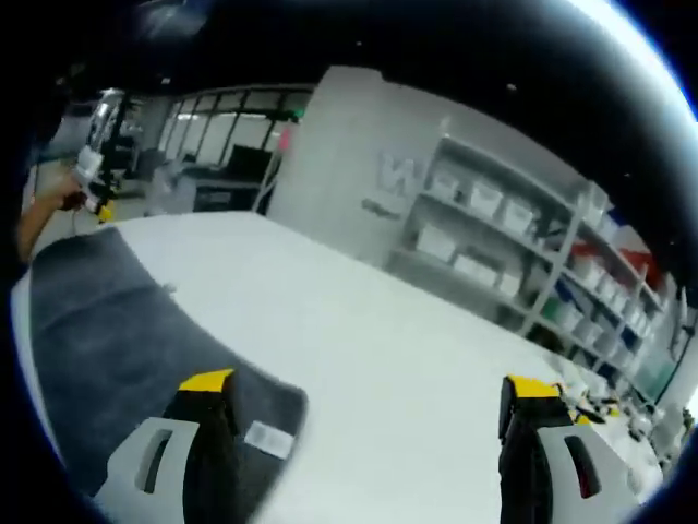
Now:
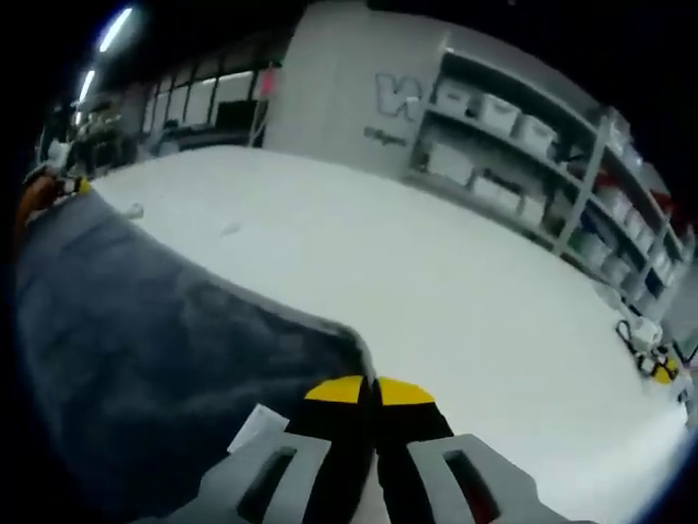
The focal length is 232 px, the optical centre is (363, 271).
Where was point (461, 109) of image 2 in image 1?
[450, 194]
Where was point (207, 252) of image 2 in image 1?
[285, 338]
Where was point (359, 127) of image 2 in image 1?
[357, 199]
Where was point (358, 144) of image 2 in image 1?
[355, 215]
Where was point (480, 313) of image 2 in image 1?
[423, 379]
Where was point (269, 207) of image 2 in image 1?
[308, 306]
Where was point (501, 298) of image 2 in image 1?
[440, 371]
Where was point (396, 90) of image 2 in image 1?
[395, 167]
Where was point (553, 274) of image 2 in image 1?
[497, 352]
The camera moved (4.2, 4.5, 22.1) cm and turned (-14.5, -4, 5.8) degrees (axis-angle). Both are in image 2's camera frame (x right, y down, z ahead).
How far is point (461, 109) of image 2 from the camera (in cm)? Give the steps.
Same point in image 1: (450, 194)
Lens distortion: too large to triangulate
Depth ≈ 137.4 cm
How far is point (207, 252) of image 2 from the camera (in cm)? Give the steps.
Same point in image 1: (285, 338)
Lens distortion: too large to triangulate
Depth ≈ 17.5 cm
